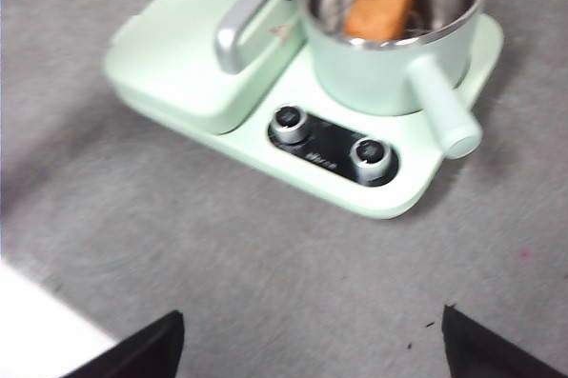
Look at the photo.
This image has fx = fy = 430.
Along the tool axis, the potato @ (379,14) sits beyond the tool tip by 28.8cm.
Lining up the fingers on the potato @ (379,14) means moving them 5.5cm right and 10.2cm up.
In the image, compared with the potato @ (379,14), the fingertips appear lower.
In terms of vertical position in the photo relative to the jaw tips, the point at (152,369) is further down.
